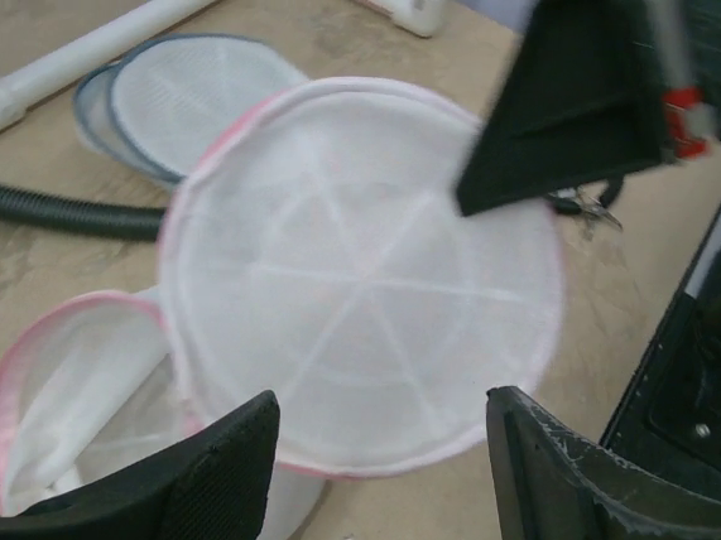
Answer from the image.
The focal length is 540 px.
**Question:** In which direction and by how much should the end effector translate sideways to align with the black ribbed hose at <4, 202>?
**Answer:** I'd say 28 centimetres to the left.

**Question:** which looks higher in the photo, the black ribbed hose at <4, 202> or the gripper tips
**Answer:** The black ribbed hose at <4, 202> is higher in the photo.

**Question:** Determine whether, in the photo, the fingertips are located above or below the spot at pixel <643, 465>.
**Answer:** In the photo, the fingertips are above the spot at pixel <643, 465>.

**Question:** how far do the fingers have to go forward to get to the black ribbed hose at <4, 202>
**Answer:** Approximately 22 centimetres.

